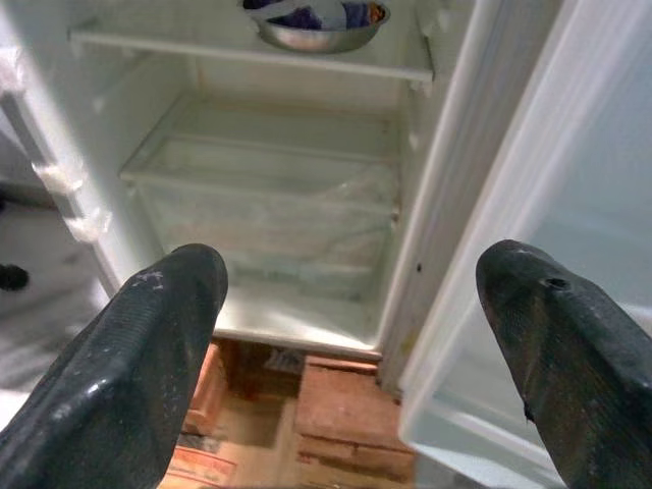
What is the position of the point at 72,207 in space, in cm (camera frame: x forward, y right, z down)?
(49.5, -30.6, -4.8)

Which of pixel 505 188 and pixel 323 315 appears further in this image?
pixel 323 315

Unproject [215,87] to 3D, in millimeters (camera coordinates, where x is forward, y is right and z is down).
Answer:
(732, -201, -283)

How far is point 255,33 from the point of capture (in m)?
0.437

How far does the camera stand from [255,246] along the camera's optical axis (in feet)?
2.147

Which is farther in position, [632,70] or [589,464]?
[632,70]

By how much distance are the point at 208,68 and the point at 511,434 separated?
2.296ft

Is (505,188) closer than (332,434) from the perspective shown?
Yes

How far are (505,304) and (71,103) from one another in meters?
0.505

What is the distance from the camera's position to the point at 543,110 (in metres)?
0.226

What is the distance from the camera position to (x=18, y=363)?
863 millimetres

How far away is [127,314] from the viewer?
65 mm

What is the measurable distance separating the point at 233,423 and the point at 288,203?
1.577ft

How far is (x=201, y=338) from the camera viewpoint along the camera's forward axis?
84mm

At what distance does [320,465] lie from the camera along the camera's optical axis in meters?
0.766

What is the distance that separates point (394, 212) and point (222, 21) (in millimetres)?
300

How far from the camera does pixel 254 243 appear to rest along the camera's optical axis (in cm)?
65.0
